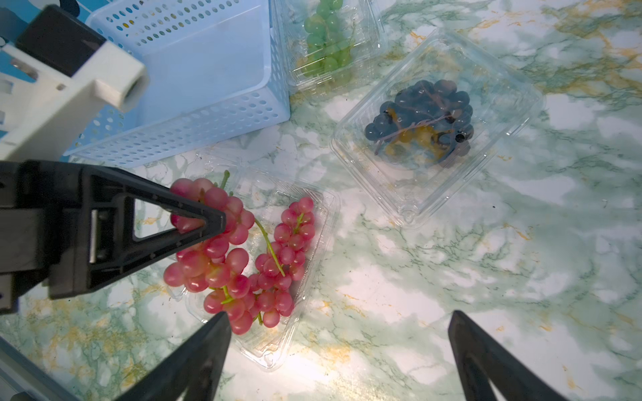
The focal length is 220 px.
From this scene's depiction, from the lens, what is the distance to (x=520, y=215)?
23.7cm

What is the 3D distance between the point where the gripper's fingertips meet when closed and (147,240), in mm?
136

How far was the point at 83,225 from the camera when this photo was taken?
0.12 meters

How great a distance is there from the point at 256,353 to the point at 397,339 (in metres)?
0.17

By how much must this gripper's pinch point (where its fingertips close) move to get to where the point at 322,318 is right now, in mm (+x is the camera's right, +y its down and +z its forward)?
(-13, 81, 162)

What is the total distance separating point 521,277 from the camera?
0.22 meters

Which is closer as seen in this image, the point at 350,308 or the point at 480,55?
the point at 350,308

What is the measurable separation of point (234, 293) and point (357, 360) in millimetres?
147

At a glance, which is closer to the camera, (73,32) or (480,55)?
(73,32)

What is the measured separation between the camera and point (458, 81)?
0.29 m

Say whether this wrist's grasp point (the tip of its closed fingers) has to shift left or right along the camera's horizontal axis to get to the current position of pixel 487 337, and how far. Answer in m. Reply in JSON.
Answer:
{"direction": "right", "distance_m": 0.050}

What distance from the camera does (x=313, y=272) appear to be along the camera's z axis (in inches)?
10.73

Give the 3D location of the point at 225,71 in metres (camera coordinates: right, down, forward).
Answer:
(-0.188, -0.203, 0.387)

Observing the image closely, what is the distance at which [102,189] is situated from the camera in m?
0.13

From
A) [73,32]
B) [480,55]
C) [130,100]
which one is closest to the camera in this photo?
[73,32]

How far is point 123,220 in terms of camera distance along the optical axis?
0.447ft

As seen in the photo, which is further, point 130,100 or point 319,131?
point 319,131

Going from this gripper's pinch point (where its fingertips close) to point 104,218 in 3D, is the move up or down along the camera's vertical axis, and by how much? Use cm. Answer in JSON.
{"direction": "up", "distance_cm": 3.9}

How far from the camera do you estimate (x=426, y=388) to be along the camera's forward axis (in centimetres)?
22.0

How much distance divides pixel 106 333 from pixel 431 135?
0.51m

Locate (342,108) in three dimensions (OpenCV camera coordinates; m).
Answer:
(0.013, -0.116, 0.318)

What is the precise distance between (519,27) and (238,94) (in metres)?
0.36

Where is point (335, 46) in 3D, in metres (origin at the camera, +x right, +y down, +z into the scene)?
(0.003, -0.195, 0.312)

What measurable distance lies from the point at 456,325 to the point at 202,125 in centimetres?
35.0

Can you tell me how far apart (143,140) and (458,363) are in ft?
1.39

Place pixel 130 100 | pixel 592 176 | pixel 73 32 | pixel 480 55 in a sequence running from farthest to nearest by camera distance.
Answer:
pixel 480 55 → pixel 592 176 → pixel 130 100 → pixel 73 32

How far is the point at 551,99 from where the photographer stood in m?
0.26
